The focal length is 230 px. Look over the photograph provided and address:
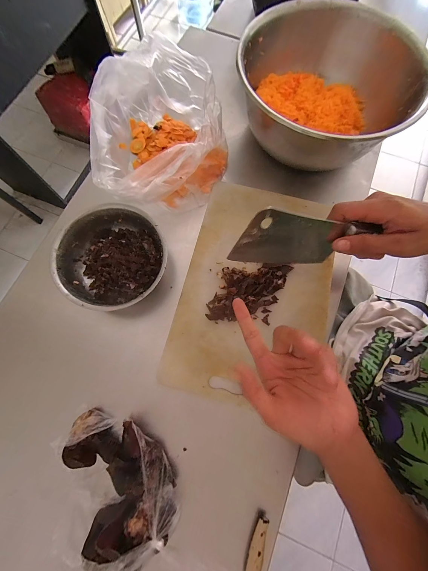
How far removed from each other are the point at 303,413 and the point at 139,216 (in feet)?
1.086

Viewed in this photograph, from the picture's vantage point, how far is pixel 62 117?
120.7cm

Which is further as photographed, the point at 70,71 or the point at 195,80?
the point at 70,71

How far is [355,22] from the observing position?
37.5 cm

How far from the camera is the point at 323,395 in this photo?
0.236 metres

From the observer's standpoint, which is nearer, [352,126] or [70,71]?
[352,126]

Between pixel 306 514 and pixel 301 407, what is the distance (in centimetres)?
111.8

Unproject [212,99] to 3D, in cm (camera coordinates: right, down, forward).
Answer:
(-0.3, -30.7, 37.2)

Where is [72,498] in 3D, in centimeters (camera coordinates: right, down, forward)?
(-17.5, 26.4, 28.0)

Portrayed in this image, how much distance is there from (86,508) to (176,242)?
38.2cm

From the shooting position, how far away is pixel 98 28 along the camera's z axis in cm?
98.3

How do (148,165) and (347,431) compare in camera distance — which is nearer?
(347,431)

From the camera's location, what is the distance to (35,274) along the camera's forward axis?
26.52 inches

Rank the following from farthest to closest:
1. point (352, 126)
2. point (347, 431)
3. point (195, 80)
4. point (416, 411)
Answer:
point (352, 126) → point (195, 80) → point (416, 411) → point (347, 431)

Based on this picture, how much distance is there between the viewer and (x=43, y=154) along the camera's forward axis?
1283 millimetres

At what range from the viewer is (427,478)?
258 mm

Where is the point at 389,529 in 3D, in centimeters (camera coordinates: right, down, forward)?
(18.4, 25.5, 23.6)

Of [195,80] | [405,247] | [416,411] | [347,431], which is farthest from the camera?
[195,80]

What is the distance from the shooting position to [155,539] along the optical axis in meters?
0.250

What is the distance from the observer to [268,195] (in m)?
0.397

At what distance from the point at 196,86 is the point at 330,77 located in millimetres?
262

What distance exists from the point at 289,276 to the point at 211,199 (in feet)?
0.624

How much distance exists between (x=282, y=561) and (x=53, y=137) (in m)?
2.261
